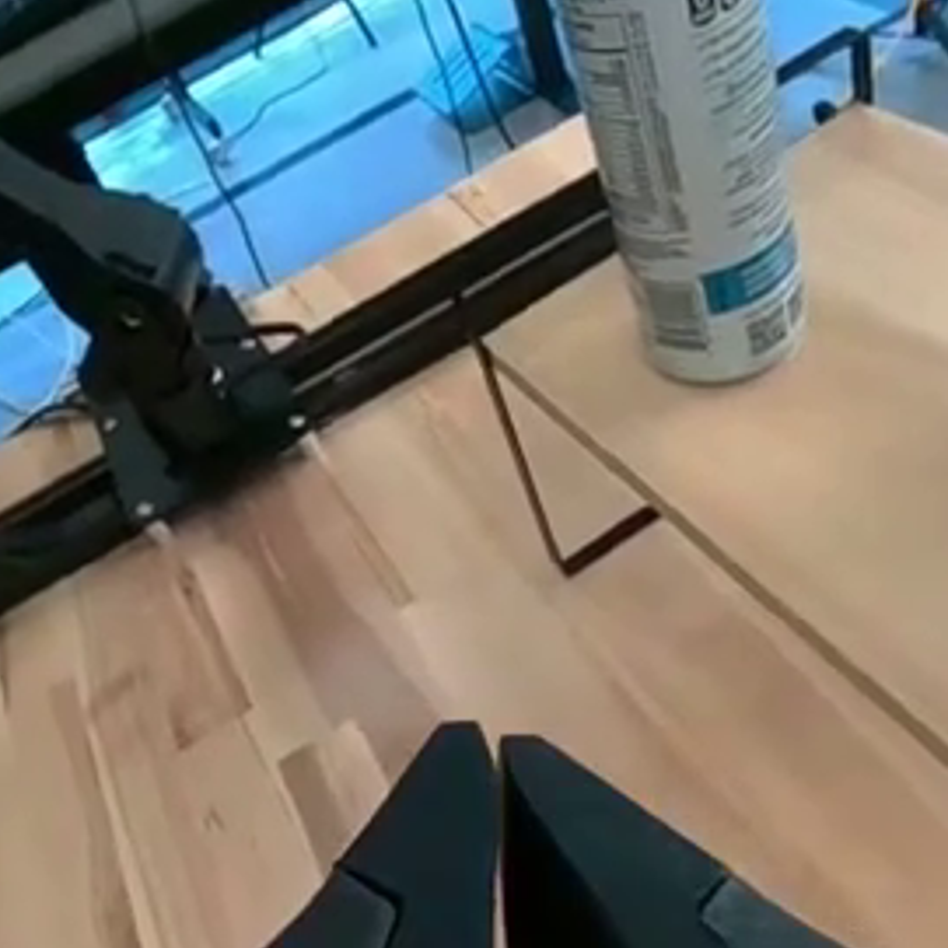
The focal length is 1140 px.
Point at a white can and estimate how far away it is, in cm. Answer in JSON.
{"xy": [662, 15], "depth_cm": 30.4}
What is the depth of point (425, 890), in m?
0.07
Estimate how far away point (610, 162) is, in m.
0.35
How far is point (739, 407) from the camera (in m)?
0.39
